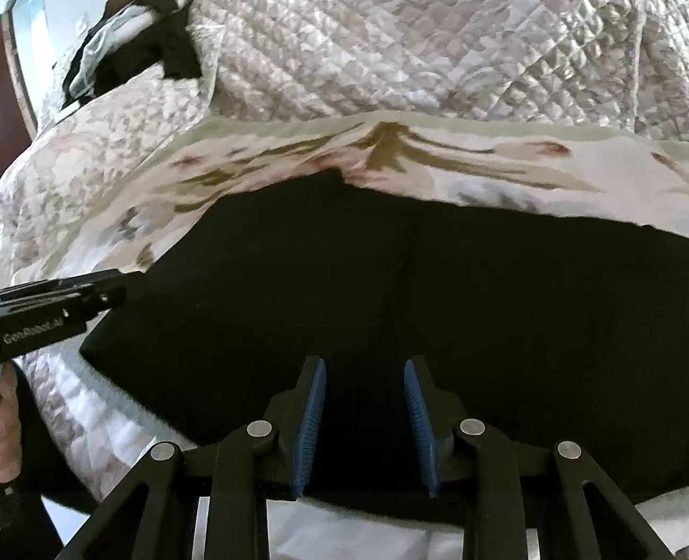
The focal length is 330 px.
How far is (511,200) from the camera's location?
24.0 cm

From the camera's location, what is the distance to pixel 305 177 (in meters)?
0.286

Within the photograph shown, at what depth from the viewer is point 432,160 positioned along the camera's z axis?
0.320 meters

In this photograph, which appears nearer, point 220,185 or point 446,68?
point 220,185

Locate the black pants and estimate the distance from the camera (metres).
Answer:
[418,300], 0.167 metres

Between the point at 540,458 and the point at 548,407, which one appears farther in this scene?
the point at 548,407

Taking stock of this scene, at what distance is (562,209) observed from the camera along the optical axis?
223mm

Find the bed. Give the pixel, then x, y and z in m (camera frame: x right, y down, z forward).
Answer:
[100,151], at (-0.398, -0.207, 0.388)

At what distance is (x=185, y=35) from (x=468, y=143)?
0.627 m

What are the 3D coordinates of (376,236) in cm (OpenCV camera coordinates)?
(2.1, -2.9, 21.3)

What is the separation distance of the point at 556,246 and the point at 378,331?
0.415 ft

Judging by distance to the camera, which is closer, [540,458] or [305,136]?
[540,458]

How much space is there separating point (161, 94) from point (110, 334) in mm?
521

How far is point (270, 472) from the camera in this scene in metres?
0.065

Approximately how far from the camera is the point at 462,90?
41.9 cm

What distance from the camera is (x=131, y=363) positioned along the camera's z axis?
167mm

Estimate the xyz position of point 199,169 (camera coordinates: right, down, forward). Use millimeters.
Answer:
(-209, -157, 415)

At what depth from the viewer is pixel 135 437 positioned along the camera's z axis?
0.149 metres

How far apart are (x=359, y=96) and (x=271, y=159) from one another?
20.9cm
